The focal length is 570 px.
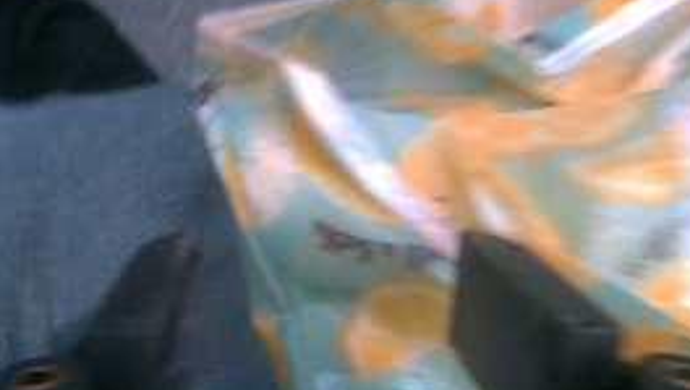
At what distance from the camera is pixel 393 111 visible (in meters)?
0.15

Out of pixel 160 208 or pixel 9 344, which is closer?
pixel 9 344

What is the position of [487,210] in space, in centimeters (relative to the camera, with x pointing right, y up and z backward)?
(2.9, -0.4, -12.4)

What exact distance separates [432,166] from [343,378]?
51 mm

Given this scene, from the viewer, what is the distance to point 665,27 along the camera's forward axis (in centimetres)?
16.7

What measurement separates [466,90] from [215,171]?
0.09 meters

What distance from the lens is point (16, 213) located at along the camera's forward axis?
173 millimetres

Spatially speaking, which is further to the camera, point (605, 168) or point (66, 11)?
point (66, 11)

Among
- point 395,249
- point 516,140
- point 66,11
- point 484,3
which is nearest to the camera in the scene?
point 395,249

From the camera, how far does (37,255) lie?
16.9 centimetres

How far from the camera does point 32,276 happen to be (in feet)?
0.55

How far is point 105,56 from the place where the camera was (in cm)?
28.5

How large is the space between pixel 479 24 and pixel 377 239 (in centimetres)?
9.3

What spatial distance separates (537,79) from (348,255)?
0.08 m

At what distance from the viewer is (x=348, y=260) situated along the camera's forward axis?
0.12 metres

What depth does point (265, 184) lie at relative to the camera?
11.2 cm

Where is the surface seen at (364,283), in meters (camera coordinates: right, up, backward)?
(0.004, -0.017, -0.109)

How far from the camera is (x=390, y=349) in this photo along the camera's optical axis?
107 mm

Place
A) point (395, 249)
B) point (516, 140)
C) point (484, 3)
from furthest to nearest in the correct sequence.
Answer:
point (484, 3) → point (516, 140) → point (395, 249)

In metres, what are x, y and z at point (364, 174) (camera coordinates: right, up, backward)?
(0.003, 0.004, -0.109)

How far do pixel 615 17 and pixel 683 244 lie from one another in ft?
0.22

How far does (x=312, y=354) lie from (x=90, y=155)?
0.12m
